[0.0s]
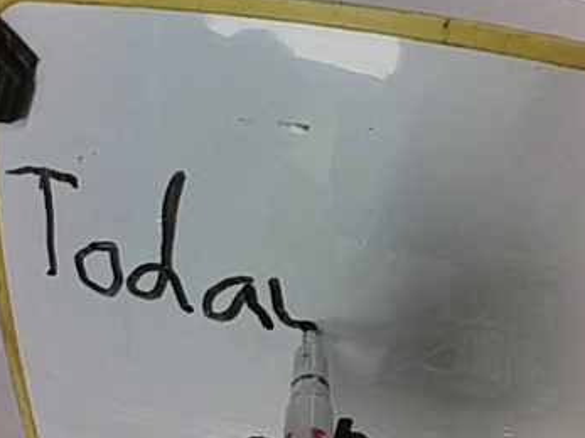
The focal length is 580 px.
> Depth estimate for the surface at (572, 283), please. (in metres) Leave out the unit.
0.126
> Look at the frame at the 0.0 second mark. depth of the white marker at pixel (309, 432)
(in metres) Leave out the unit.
0.097
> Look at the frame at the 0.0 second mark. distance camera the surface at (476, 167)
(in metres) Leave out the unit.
0.121
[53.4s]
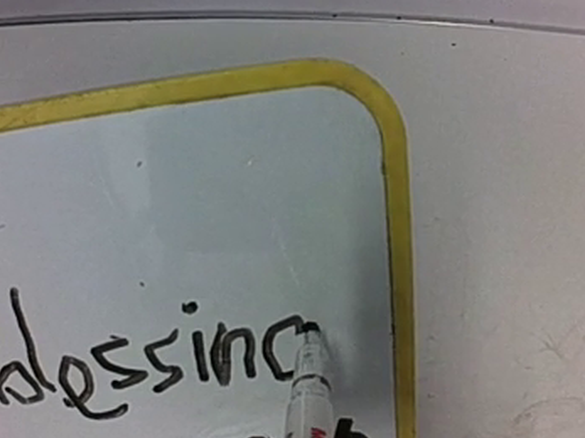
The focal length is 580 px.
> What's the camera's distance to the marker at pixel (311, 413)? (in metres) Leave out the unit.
0.104
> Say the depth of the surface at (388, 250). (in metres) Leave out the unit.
0.144
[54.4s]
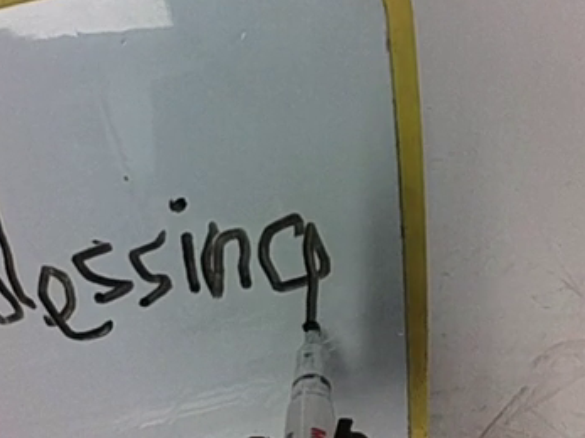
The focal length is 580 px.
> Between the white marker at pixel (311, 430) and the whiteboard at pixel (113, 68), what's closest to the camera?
white marker
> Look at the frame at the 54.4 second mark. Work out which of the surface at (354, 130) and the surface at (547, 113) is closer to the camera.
surface at (354, 130)
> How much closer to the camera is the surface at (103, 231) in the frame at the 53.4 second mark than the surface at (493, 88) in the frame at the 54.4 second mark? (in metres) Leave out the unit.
0.223
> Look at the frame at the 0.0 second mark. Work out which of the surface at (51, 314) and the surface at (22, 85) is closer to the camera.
surface at (22, 85)
